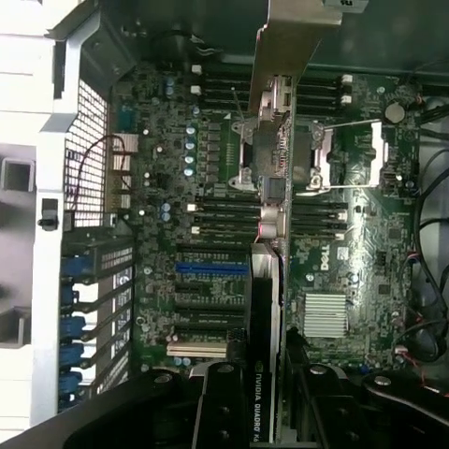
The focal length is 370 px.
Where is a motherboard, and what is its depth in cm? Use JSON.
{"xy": [194, 214], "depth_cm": 36.9}
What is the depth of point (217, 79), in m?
0.365
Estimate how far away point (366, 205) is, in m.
0.378
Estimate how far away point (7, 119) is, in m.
0.381
